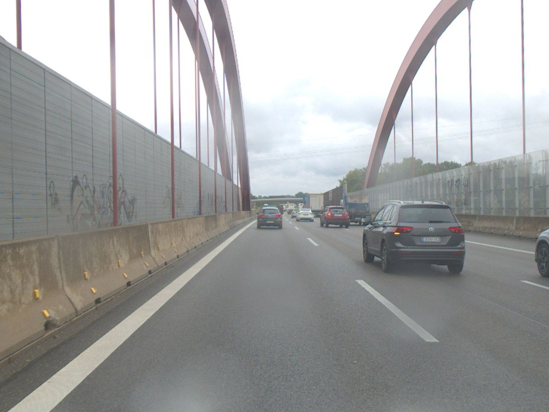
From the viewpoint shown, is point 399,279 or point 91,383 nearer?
point 91,383

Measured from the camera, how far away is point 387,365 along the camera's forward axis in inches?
241

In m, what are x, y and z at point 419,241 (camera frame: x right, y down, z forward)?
(2.97, 0.68, 12.82)

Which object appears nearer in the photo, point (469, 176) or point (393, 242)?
point (393, 242)

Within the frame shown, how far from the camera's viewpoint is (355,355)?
6448 mm

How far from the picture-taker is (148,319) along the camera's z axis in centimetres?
838

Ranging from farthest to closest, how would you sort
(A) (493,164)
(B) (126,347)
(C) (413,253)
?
(A) (493,164), (C) (413,253), (B) (126,347)

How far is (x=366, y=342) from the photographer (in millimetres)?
6959

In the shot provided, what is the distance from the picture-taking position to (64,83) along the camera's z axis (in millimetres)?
16590

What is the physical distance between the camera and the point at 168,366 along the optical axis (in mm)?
6007

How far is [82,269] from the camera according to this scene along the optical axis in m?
8.79

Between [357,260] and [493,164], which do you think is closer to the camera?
[357,260]

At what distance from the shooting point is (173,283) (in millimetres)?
12177

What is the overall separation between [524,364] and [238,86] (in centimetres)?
6556

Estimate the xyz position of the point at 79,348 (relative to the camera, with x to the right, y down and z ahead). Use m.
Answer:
(-2.05, 1.41, 6.61)

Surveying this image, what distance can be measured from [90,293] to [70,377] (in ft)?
11.1

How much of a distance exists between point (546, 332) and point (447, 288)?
4125mm

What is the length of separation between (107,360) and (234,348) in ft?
4.33

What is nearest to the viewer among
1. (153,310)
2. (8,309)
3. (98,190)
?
(8,309)

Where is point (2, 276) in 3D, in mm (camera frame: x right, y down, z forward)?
(-2693, 663, 6252)

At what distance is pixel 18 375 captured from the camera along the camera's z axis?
18.8ft

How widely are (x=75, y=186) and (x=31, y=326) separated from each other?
11379 mm

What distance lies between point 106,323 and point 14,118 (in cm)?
697
